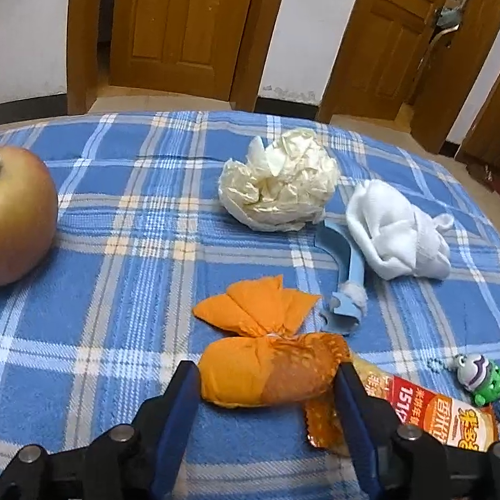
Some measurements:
Query: Setting something down next to the crumpled cream paper ball near (278, 187) but not between the snack packet near (435, 421) and the crumpled cream paper ball near (278, 187), which side of the crumpled cream paper ball near (278, 187) should it go, right or left?
Result: Left
Query: Would moving the orange wrapper near (268, 378) rightward in the camera view bring it horizontally closer to the snack packet near (435, 421)?
Result: Yes
